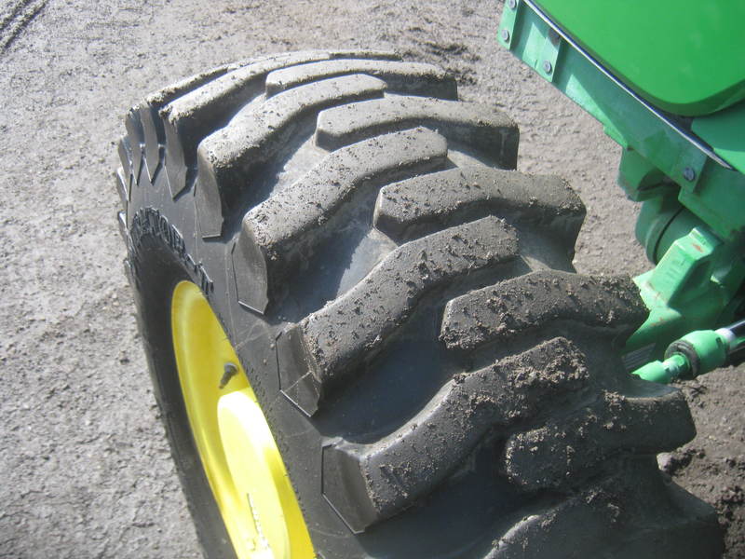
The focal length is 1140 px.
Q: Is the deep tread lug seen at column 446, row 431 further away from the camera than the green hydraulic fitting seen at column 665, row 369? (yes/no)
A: no
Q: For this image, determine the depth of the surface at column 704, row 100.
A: 94.7cm
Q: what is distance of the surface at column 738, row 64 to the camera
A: 91.0cm
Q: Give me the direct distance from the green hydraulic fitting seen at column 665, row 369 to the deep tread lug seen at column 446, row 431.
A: 32.6cm
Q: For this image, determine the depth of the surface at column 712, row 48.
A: 92.9cm
